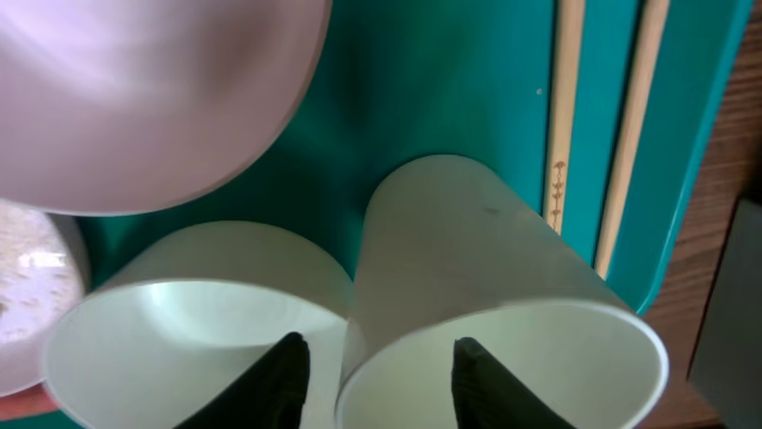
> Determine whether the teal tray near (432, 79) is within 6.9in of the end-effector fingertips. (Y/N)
Y
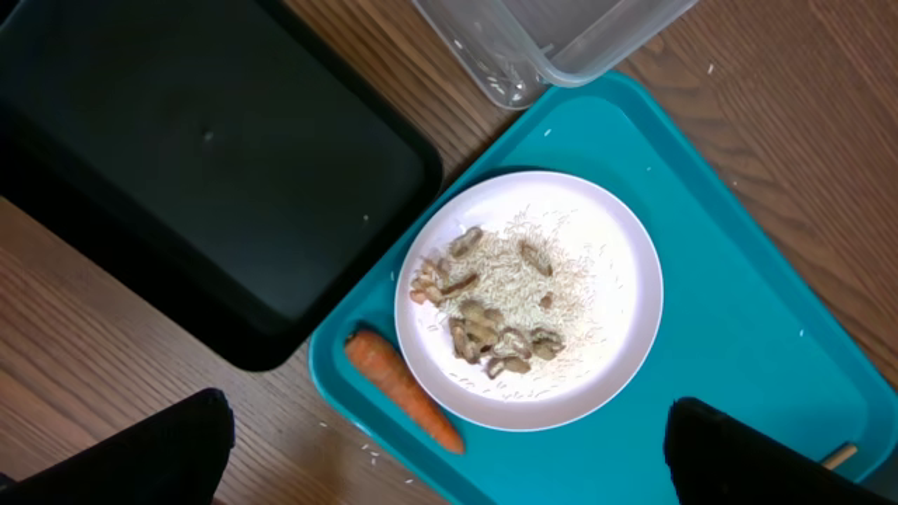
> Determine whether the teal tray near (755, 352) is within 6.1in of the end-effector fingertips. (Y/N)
N
